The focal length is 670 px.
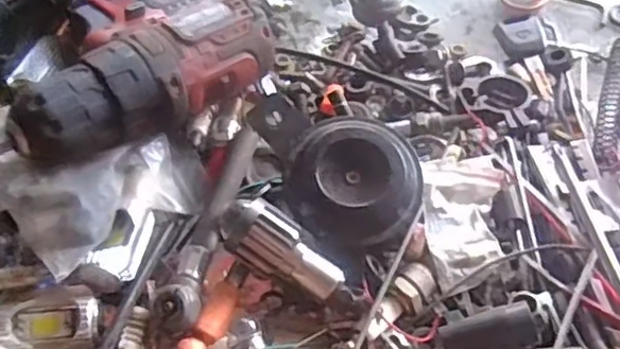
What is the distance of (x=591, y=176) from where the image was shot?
1.196 feet

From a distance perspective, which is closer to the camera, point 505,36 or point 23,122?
point 23,122

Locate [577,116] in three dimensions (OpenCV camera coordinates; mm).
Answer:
(154, -34, 401)

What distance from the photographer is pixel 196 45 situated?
335mm

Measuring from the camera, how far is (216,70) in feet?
1.116

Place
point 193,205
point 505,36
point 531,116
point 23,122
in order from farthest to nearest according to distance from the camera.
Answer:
1. point 505,36
2. point 531,116
3. point 193,205
4. point 23,122

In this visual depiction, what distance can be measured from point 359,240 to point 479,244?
6.0 cm

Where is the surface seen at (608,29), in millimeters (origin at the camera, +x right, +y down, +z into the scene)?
(195, -96, 455)

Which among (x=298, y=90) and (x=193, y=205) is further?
(x=298, y=90)

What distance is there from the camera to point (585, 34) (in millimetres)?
455

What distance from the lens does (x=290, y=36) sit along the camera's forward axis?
43.6cm

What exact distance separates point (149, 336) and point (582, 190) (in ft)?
0.739

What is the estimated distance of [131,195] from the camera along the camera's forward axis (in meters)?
0.335

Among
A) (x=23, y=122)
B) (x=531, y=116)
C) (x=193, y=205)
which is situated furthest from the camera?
(x=531, y=116)

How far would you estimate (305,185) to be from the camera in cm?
33.8

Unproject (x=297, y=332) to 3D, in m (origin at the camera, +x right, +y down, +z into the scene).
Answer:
(-0.007, 0.076, 0.321)

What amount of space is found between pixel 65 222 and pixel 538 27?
31.5 centimetres

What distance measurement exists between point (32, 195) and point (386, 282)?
0.566 feet

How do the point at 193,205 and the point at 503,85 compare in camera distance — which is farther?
the point at 503,85

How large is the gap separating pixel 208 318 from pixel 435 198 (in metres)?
0.126

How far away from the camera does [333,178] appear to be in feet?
1.099

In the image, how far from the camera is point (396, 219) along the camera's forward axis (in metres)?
0.328

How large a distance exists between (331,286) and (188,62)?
130 mm
